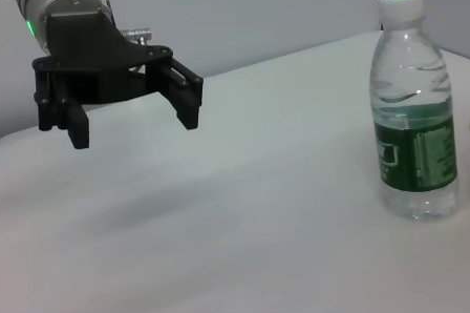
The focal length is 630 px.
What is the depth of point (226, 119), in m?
0.770
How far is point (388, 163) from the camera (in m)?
0.491
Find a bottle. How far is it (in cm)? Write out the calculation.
Position in the image: (410, 85)
Edge pixels: (372, 108), (451, 102)
Span in pixels = √((451 - 372)² + (108 - 102)²) = 79 px
Real span ≈ 5.6 cm
Distance from the camera = focal length × real span / span in pixels = 630 × 5.6 / 79 = 44.7 cm
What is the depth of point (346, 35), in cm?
99.2
